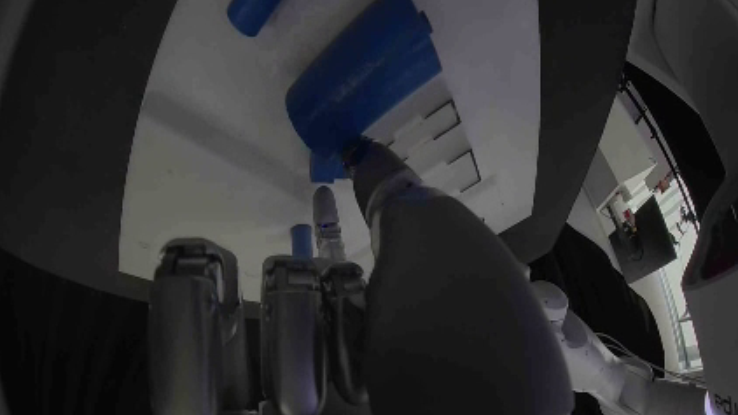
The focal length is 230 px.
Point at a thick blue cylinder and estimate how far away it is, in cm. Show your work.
Position in the image: (362, 77)
Edges: (334, 41), (389, 109)
Size in pixels = √((389 - 334)² + (109 - 41)²) = 87 px
True size ≈ 3.1 cm
Distance = focal length × true size / size in pixels = 230 × 3.1 / 87 = 8.2 cm
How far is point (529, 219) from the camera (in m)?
0.330
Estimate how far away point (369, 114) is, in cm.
9.1
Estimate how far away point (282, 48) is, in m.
0.085
